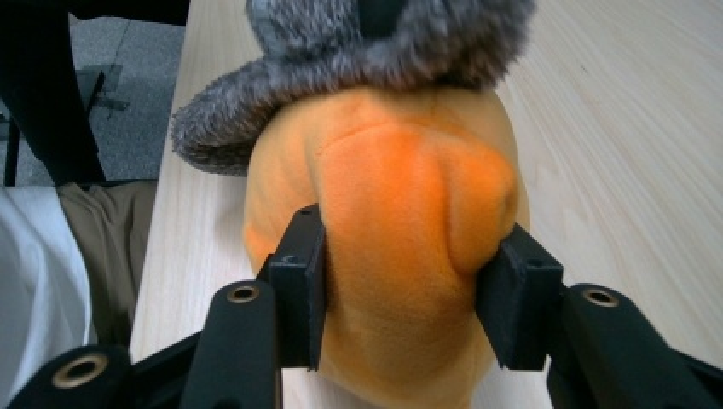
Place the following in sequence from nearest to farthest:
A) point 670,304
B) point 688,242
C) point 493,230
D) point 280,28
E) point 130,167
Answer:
point 493,230 < point 280,28 < point 670,304 < point 688,242 < point 130,167

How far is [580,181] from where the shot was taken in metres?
0.251

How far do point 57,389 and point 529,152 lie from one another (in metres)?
0.275

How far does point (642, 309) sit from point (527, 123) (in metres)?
0.146

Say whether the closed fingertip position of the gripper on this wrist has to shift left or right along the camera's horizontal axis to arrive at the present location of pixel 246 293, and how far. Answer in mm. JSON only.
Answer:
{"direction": "left", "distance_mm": 30}

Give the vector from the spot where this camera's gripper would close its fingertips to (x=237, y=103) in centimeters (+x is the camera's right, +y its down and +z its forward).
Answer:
(-5.1, -4.1, 1.4)

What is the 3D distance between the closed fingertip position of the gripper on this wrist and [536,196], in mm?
166

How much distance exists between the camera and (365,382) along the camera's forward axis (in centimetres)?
9.6

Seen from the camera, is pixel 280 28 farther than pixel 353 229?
Yes

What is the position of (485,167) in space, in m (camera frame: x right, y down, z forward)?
(0.026, -0.008, 0.077)

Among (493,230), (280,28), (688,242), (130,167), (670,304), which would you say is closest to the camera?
(493,230)

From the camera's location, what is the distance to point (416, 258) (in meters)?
0.080

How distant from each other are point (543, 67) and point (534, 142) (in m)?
0.101

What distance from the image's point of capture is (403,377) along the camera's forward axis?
0.304 feet

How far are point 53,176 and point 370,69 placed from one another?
21.00 inches

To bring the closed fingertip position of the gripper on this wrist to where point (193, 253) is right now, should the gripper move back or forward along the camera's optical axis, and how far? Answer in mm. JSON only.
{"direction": "forward", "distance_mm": 86}

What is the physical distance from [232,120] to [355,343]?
88 millimetres

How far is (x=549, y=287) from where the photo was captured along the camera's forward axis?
0.071 meters

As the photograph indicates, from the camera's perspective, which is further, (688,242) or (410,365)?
(688,242)

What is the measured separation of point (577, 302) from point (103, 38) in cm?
174.7

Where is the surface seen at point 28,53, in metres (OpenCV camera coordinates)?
(-0.289, -0.131, 0.320)

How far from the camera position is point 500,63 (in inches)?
3.73

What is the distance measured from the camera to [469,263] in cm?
8.2

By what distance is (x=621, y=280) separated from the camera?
0.210m

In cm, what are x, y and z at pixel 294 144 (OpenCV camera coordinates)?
(-1.8, -1.6, 9.7)

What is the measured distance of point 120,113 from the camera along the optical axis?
1155mm

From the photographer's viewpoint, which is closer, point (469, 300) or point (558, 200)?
point (469, 300)
